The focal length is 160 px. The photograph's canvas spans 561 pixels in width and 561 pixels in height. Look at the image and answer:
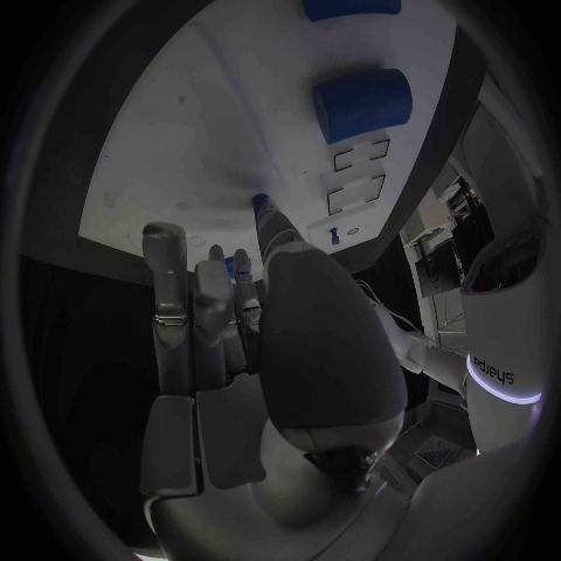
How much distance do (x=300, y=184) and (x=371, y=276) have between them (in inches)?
54.95

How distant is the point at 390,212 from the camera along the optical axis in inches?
9.42

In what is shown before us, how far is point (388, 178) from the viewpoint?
156 millimetres

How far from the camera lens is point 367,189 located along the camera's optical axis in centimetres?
14.6

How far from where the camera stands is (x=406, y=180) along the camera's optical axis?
0.16 metres

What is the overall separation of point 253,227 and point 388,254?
1502mm

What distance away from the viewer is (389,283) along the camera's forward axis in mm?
1208

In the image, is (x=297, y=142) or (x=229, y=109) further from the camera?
(x=297, y=142)

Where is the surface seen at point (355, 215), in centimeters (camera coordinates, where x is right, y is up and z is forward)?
(12.1, 7.9, 21.6)

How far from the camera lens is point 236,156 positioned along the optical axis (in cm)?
9.5

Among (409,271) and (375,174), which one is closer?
(375,174)

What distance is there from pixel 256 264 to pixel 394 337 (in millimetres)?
495

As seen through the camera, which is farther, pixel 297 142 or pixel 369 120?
pixel 297 142

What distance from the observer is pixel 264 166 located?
0.361ft

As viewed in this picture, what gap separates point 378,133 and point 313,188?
8.2 cm

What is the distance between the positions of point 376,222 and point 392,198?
2.78 inches

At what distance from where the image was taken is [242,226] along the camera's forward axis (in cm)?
17.7

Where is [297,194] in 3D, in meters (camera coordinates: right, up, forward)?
(0.023, 0.077, 0.166)

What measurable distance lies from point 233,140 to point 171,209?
3.04 inches

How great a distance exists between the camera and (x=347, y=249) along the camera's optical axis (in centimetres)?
37.6

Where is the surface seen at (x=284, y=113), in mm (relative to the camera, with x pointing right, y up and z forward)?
(5, 93, 87)

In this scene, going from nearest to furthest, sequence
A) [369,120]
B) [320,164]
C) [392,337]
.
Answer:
[369,120]
[320,164]
[392,337]

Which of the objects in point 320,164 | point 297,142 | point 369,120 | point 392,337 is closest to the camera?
point 369,120
